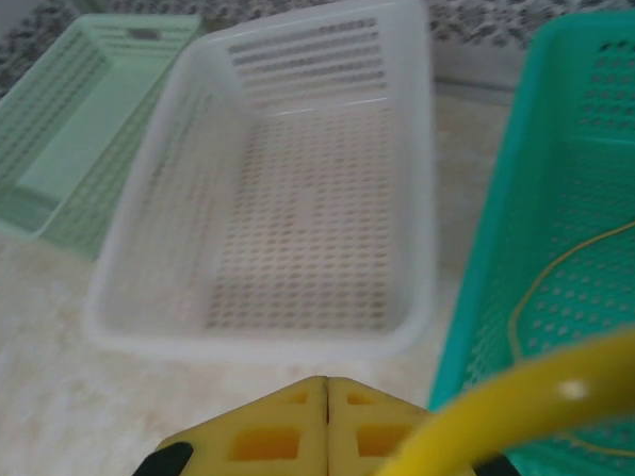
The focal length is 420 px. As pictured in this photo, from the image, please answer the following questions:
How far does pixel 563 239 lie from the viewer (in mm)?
338

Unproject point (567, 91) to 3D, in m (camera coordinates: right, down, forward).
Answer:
(0.211, -0.124, 0.347)

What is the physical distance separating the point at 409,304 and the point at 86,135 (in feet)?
1.878

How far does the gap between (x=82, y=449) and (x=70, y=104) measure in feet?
1.673

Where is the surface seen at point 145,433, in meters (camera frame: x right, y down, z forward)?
(-0.152, 0.174, 0.371)

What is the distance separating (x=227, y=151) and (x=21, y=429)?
348 mm

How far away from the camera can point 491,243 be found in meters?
0.250

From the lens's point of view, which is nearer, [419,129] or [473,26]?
[419,129]

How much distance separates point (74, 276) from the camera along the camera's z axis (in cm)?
49.2

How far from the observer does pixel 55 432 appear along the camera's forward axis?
39.9cm

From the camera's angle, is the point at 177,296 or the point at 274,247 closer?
the point at 177,296

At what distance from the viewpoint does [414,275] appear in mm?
259

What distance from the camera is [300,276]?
0.394m

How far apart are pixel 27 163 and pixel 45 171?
3.8cm

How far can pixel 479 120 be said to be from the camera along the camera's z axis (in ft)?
1.404

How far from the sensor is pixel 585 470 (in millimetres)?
263

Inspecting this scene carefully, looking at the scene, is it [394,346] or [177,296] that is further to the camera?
[177,296]
